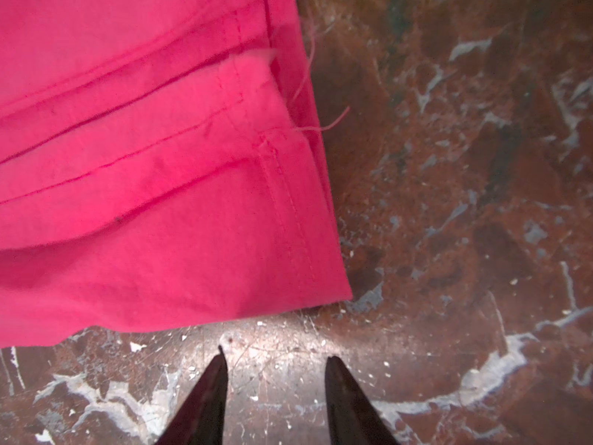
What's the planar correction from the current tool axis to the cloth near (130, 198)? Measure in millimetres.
You'd move 61 mm to the left and 48 mm up.
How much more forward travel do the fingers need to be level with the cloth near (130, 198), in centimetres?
4.2 cm.
